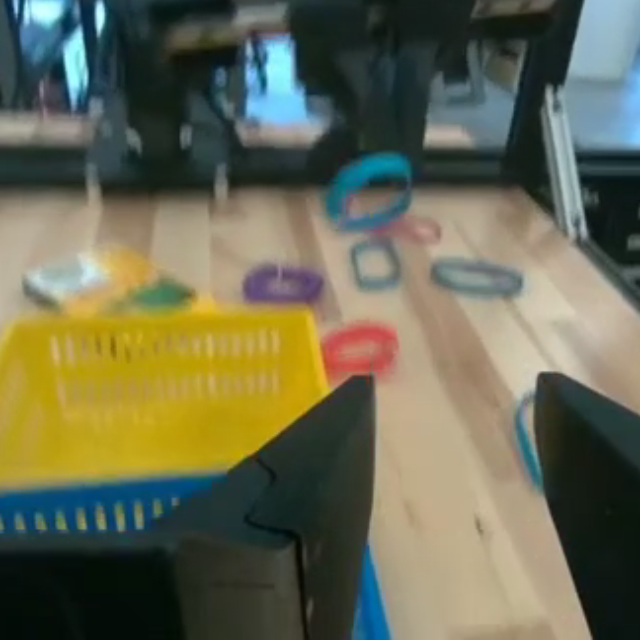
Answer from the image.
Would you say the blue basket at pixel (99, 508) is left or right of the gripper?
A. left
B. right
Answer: A.
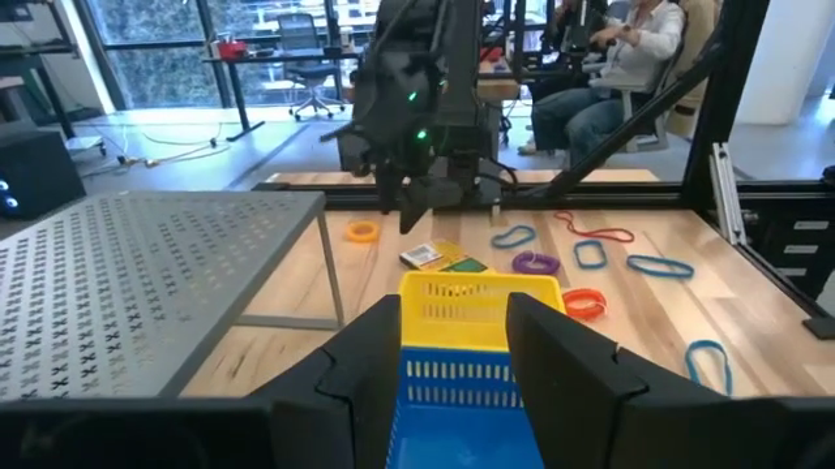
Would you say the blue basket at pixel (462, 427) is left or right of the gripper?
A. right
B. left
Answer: A.
